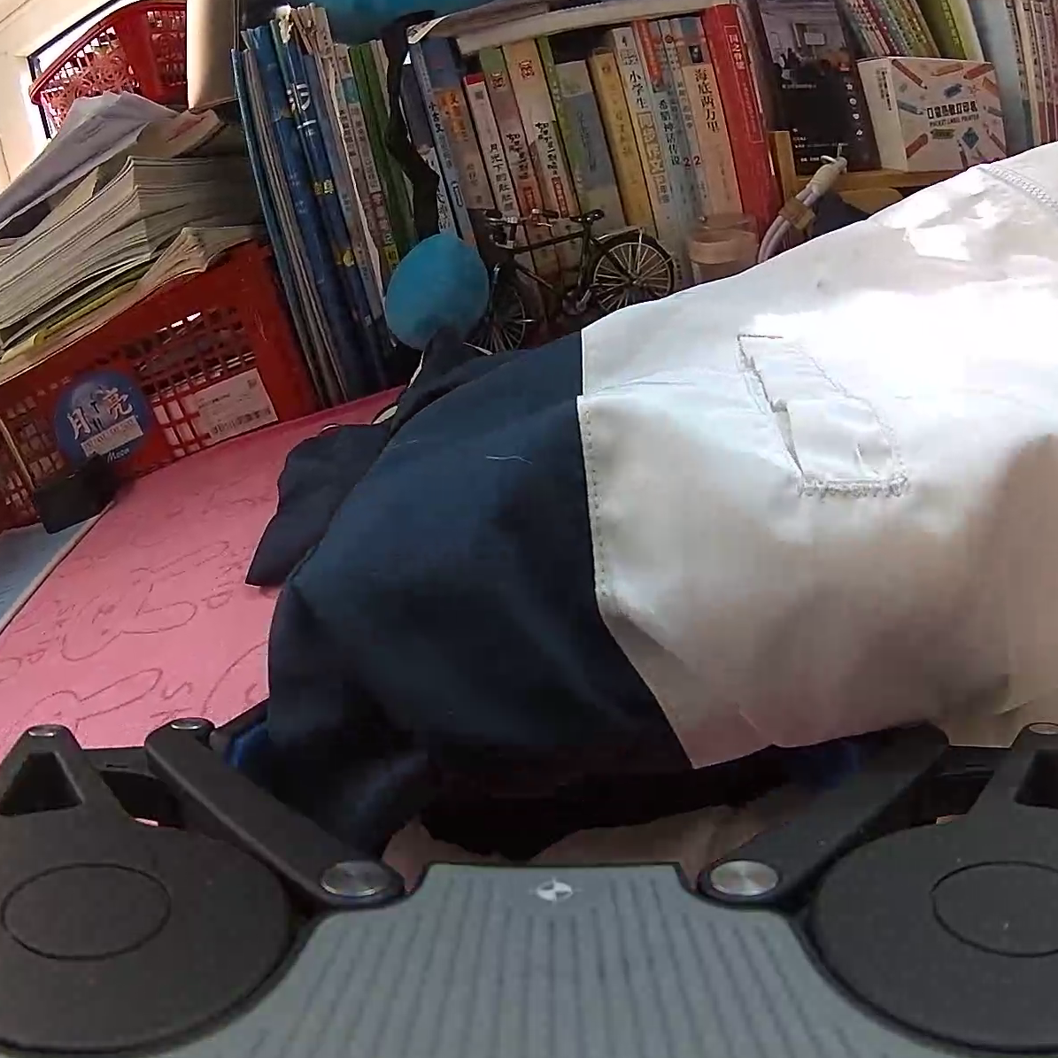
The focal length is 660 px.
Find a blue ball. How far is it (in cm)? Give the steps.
Location: (439, 289)
Opposite edges: (385, 305), (487, 273)
Apparent size = √((487 − 385)² + (305 − 273)²) = 107 px
Real size ≈ 6.9 cm
Distance = focal length × real size ÷ apparent size = 660 × 6.9 ÷ 107 = 42.6 cm
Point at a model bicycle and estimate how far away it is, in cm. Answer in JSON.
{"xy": [621, 268], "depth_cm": 44.8}
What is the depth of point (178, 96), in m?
0.349
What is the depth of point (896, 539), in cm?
8.5
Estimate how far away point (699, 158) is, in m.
0.431
